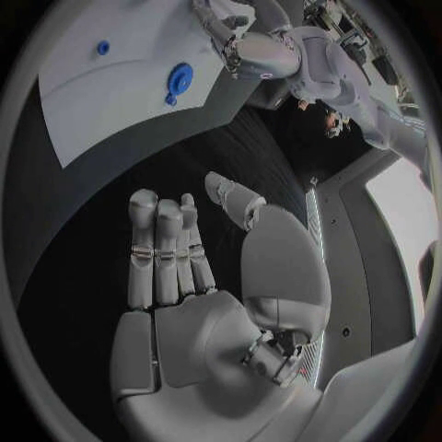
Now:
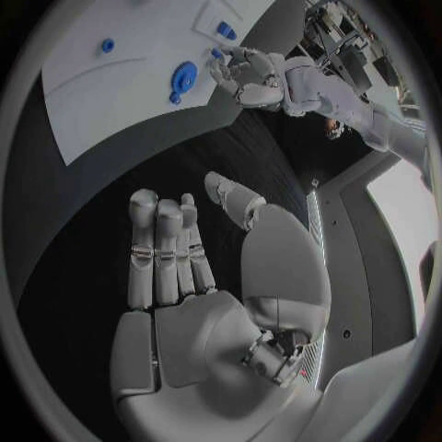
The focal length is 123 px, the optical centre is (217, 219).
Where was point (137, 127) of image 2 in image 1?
[135, 128]
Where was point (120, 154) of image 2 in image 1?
[118, 155]
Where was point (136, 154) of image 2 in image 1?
[135, 154]
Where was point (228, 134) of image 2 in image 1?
[227, 134]
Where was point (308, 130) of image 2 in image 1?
[307, 129]
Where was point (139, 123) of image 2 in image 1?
[137, 124]
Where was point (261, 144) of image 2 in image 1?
[260, 143]
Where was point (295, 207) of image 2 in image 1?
[294, 207]
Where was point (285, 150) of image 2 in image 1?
[285, 149]
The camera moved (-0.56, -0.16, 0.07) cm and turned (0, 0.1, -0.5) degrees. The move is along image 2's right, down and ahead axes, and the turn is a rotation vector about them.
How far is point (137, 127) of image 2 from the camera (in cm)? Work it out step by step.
Same point in image 1: (135, 128)
Lens distortion: too large to triangulate
Estimated depth ≈ 20.0 cm
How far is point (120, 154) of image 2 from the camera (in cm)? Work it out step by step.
Same point in image 1: (118, 155)
Lens distortion: too large to triangulate
Estimated depth ≈ 20.6 cm
